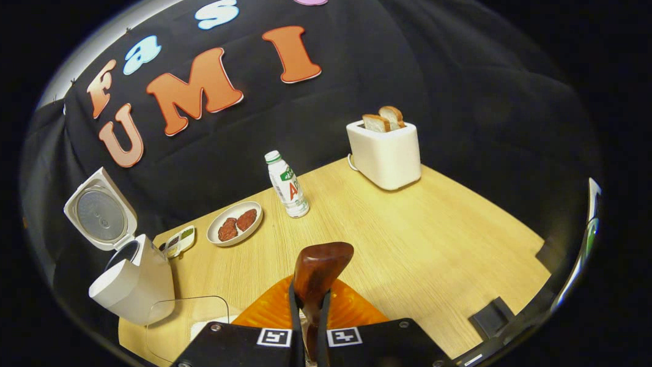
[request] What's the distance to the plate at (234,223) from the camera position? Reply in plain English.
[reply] Estimated at 53.8cm.
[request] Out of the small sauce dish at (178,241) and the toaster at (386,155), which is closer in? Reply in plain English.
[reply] I'd say the toaster.
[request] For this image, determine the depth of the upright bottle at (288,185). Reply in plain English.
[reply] It's roughly 44.7cm from the lens.
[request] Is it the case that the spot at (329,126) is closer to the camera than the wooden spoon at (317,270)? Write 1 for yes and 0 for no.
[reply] 0
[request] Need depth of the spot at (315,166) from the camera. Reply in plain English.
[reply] I'd say 80.3cm.
